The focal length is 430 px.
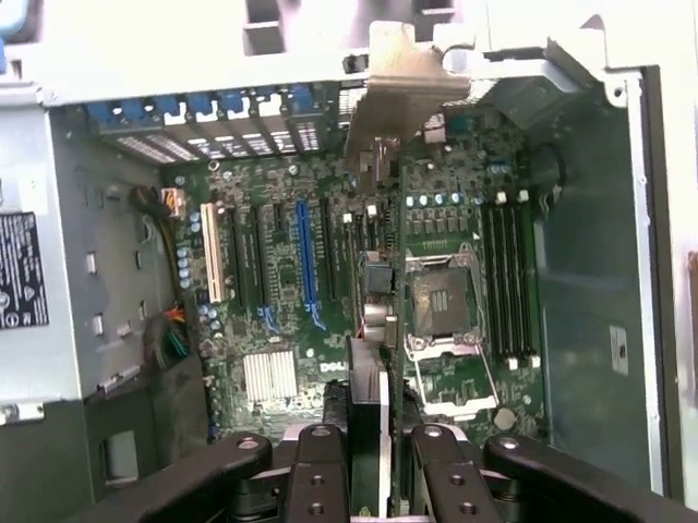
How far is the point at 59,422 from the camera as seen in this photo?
237 mm

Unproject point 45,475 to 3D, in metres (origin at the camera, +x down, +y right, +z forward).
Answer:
(0.117, -0.169, 0.237)

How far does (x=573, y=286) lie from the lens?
331mm

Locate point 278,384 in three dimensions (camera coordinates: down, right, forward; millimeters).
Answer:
(105, -62, 382)

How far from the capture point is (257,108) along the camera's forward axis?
0.273m

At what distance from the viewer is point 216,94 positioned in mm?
262

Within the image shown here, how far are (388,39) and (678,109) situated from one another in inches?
8.87

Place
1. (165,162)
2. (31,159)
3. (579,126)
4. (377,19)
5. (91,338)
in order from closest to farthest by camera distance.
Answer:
(31,159), (91,338), (579,126), (165,162), (377,19)

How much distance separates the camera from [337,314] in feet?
1.266

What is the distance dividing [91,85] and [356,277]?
0.237 m

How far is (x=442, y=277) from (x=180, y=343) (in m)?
0.232

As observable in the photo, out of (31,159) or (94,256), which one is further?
(94,256)

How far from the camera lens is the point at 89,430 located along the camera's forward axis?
24.0cm

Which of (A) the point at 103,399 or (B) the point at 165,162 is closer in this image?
(A) the point at 103,399

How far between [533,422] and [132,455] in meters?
0.334

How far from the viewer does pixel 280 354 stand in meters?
0.381

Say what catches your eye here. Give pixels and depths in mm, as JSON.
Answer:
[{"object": "CPU socket", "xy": [442, 306], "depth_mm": 387}, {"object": "motherboard", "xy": [274, 328], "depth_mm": 376}, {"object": "gpu", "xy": [370, 404], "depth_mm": 121}]

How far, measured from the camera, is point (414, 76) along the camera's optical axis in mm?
102
